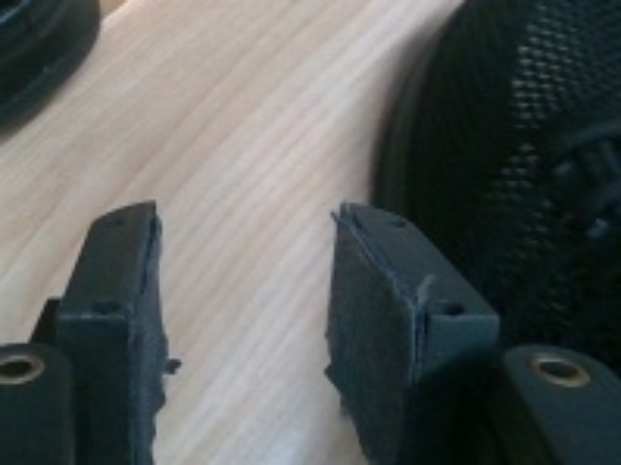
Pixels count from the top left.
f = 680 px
Estimate how far from the lens the spot at pixel <326, 201> is. [cm] Its depth is about 23.7 cm.
Estimate how far from the lens the spot at pixel <95, 332> is. [cm] Its depth is about 7.4 cm.
Estimate how far from the lens the spot at pixel <475, 29> is. [cm] Its depth is about 22.0 cm.
Estimate how far from the lens the spot at pixel <444, 291> is. [cm] Its depth is about 8.5 cm.
Estimate how far from the lens the spot at pixel <535, 232> is. [cm] Its depth is about 17.1 cm.
Estimate how far from the lens the spot at pixel <129, 335> is. [cm] Its depth is about 7.5 cm.
Kindly provide the distance between the spot at pixel <475, 29> and the spot at pixel <95, 332>. [cm] My estimate is 17.9 cm.
Tell me how far into the scene the spot at pixel <163, 4> sits, measured from the camera. [cm] Roughly 25.0 cm.
